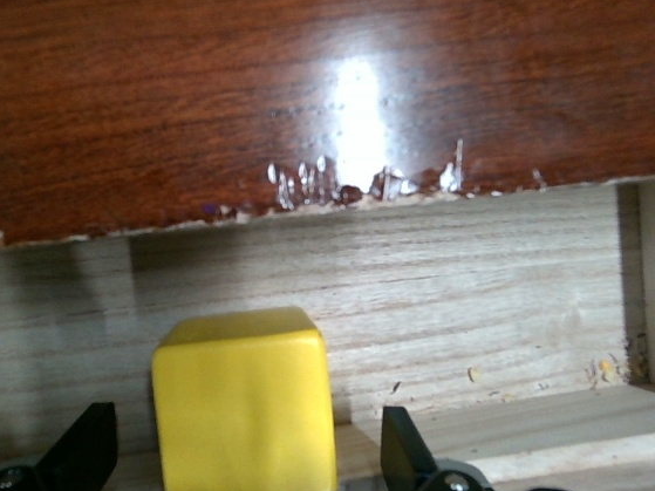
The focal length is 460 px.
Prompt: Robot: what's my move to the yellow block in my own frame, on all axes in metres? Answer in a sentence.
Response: Move 0.002 metres to the left, 0.026 metres up and 0.029 metres back.

